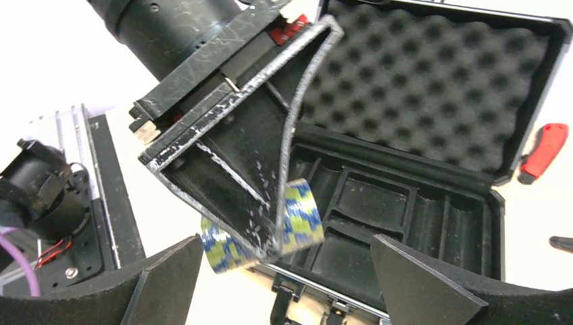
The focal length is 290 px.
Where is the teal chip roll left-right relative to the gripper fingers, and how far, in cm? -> left by 3.2 cm
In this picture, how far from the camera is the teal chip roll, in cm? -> ~16.3 cm
